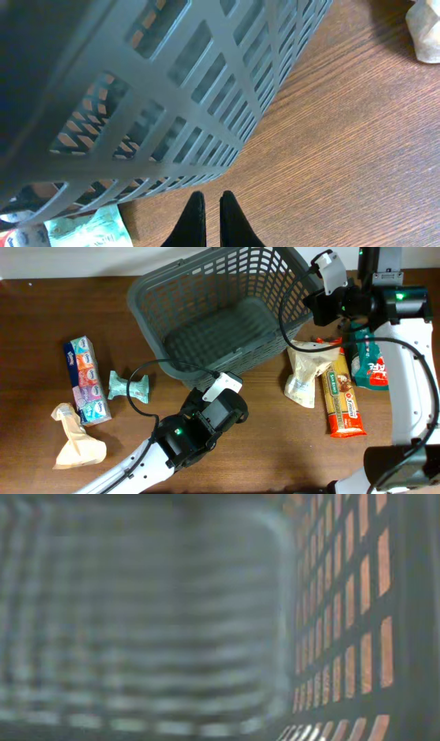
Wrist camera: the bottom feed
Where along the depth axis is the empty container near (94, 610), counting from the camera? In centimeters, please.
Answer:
40.0 cm.
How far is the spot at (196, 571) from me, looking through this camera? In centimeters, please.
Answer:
40.5 cm.
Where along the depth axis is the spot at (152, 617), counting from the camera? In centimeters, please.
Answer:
39.5 cm.
